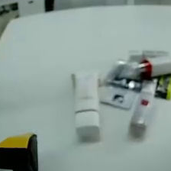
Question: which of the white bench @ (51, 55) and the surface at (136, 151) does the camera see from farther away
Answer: It's the white bench @ (51, 55).

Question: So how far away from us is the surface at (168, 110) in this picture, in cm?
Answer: Its depth is about 28.7 centimeters.

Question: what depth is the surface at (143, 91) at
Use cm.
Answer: Maybe 29.6 centimeters.

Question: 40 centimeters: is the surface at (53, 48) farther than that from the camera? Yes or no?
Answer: yes

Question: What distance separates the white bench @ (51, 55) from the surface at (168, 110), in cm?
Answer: I get 37.7 centimeters.

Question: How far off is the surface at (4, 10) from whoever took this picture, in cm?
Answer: It's about 402.7 centimeters away.

